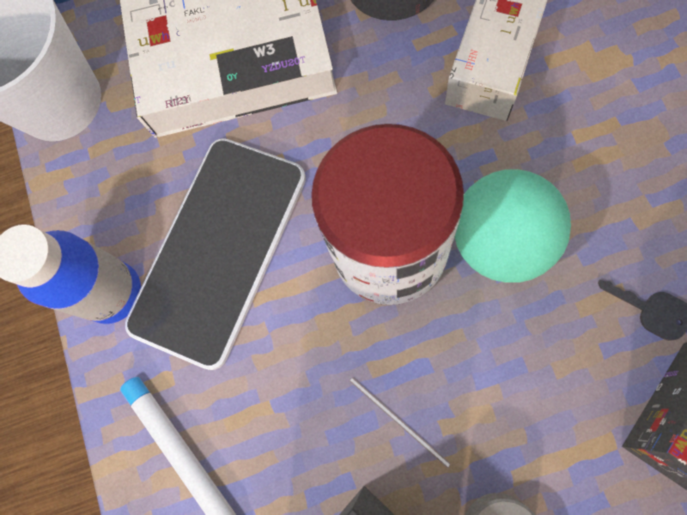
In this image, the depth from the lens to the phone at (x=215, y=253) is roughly 16 inches.
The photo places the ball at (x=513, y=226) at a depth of 13 inches.
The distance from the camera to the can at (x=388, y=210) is 12 inches.
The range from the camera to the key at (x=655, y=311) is 15 inches.
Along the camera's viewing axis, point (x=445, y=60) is 17 inches out.
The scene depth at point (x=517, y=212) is 13 inches.
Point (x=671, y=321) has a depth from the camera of 15 inches.
